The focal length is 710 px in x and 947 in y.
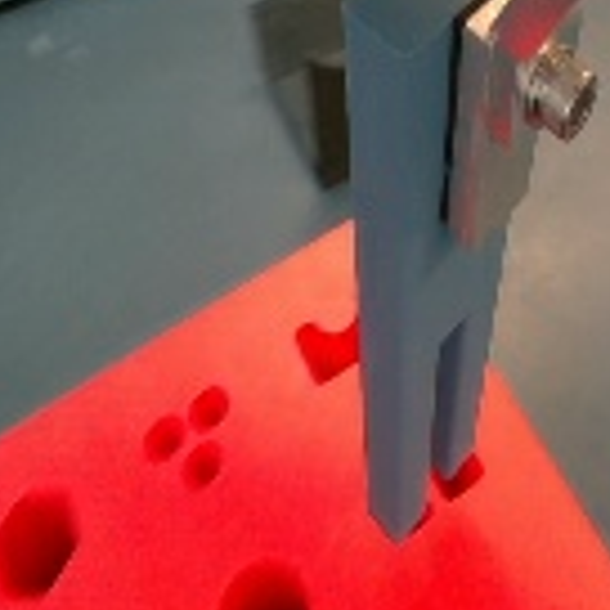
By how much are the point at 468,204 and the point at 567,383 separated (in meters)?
0.237

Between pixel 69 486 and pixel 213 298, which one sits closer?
pixel 69 486

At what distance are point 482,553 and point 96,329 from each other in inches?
9.03

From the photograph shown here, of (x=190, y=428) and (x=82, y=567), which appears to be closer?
(x=82, y=567)

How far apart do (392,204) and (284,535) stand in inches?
6.35

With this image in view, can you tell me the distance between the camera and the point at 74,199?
439 millimetres

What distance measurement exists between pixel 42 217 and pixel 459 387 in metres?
0.312

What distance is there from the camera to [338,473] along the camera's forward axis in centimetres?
28.5

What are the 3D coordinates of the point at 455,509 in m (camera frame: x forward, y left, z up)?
(0.272, -0.059, -0.060)

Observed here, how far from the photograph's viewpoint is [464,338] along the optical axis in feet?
0.605

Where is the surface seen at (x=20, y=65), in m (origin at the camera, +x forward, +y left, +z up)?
(0.503, 0.191, 0.122)

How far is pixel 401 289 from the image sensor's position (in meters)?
0.154

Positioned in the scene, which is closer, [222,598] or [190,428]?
[222,598]

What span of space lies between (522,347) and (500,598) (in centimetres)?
13.1

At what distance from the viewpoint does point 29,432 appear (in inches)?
12.24

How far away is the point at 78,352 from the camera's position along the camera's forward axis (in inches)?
15.28

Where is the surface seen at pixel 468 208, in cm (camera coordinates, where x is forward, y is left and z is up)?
(13.8, -3.3, 1.4)

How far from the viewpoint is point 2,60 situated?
1.659 feet

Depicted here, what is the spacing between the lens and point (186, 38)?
0.500 m

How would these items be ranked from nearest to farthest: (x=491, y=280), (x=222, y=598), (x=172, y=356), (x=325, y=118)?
(x=491, y=280), (x=222, y=598), (x=172, y=356), (x=325, y=118)

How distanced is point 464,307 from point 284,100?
29.9 centimetres

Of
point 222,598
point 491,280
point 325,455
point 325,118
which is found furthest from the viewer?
point 325,118

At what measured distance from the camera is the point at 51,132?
0.468m
